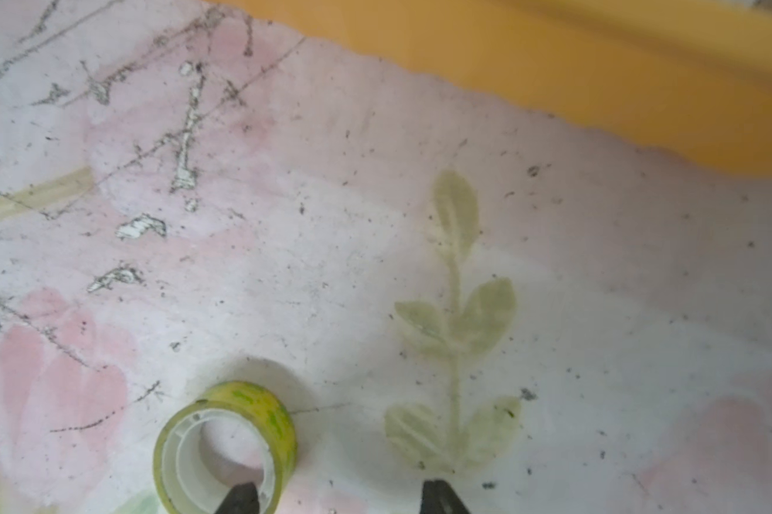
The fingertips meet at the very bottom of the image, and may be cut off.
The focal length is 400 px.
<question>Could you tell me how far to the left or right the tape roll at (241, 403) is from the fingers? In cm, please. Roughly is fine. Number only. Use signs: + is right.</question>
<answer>-3</answer>
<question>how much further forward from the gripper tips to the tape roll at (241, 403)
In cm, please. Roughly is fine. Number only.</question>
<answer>3</answer>
